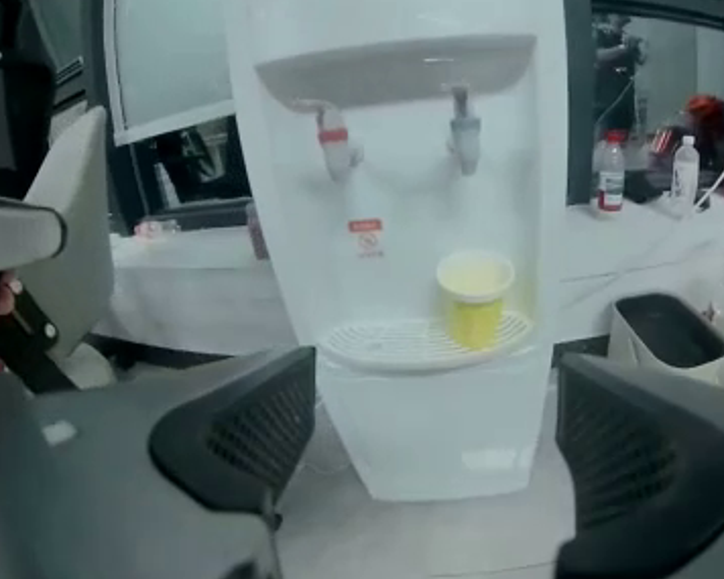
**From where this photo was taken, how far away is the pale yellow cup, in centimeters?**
27.0

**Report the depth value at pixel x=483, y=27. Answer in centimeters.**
16.6

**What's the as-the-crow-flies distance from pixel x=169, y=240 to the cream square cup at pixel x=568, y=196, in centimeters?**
Cream square cup not visible

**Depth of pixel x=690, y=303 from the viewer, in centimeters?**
55.3

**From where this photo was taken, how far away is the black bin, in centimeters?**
53.8

